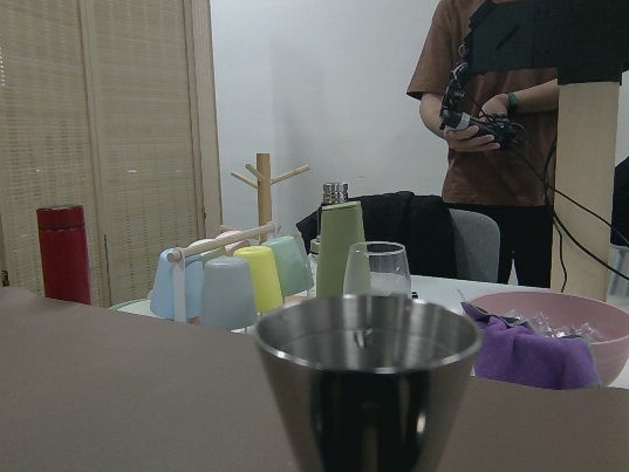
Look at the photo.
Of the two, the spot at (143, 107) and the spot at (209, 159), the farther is the spot at (209, 159).
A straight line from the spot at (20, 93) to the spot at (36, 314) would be 0.90 m long.
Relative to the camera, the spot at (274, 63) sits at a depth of 2.68 m.
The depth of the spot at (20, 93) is 1.36 m.
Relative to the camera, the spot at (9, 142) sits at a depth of 1.34 m.
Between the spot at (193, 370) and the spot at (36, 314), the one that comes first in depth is the spot at (193, 370).
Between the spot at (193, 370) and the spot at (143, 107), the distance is 1.45 m.
